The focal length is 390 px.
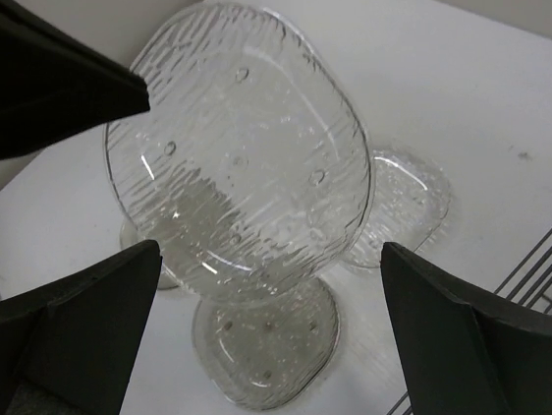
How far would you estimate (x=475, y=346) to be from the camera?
0.246ft

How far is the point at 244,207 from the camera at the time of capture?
8.61 inches

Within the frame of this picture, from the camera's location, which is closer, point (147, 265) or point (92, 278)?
point (92, 278)

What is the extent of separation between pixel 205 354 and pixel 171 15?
0.570 meters

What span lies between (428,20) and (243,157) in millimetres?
415

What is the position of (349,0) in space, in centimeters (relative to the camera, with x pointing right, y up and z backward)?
(10.7, 30.3, -55.4)

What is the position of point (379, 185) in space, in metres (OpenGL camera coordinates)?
(0.113, 0.024, -0.418)

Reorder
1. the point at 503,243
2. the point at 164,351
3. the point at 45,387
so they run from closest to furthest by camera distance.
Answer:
the point at 45,387 → the point at 503,243 → the point at 164,351

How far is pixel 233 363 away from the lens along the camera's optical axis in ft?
1.278

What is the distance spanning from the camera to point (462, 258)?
0.359 metres

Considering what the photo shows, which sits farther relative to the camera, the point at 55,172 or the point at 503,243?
the point at 55,172

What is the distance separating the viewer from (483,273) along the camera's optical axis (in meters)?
0.347

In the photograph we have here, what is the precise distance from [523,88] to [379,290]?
272 mm

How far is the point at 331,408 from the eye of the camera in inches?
13.52

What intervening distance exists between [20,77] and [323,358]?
318 mm

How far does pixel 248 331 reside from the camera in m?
0.397

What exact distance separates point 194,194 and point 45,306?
0.483 feet

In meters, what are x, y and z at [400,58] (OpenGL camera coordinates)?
(0.157, 0.189, -0.480)

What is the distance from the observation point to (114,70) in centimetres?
19.9

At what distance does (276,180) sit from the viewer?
207mm

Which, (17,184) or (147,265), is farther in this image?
(17,184)

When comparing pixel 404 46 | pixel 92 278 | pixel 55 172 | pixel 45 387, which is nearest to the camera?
pixel 45 387

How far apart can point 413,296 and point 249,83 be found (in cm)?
13.5
